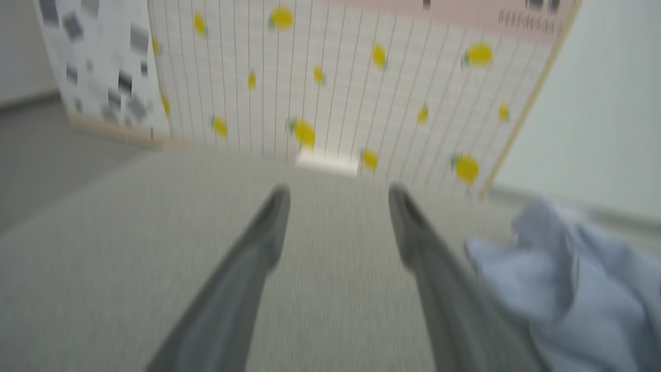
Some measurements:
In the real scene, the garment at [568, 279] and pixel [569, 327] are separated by 4.8 cm, point to point.
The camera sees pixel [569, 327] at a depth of 16.6 cm.
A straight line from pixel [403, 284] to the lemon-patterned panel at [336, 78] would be 71.4 cm long.
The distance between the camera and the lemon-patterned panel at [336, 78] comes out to 81.1 cm.
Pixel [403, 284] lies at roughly 23.3 cm from the camera.
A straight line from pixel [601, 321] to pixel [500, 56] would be 75.9 cm long.
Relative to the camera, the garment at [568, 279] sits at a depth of 19.8 cm.
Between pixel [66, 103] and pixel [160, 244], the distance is 133.4 cm.
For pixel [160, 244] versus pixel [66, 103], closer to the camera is pixel [160, 244].
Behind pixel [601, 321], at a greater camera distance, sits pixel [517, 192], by 91.3 cm.
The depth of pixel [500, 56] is 70.0 cm.
